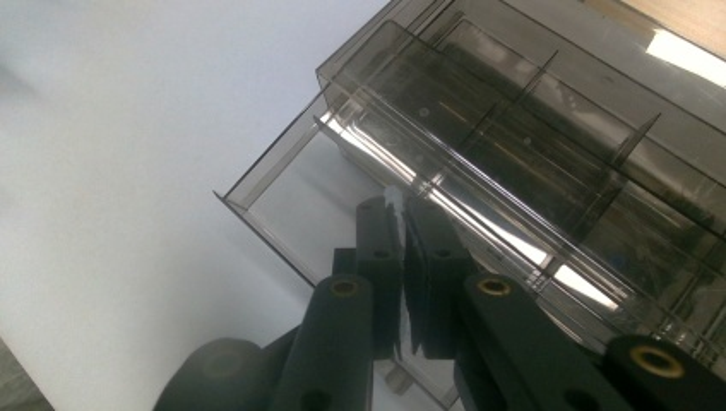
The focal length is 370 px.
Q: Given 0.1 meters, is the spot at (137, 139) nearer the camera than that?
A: no
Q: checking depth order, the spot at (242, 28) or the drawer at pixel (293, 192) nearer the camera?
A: the drawer at pixel (293, 192)
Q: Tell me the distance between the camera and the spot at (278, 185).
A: 0.286 meters
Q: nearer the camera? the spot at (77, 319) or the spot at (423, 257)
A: the spot at (423, 257)
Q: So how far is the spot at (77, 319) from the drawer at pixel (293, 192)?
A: 0.184 meters
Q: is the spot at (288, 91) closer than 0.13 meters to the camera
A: no
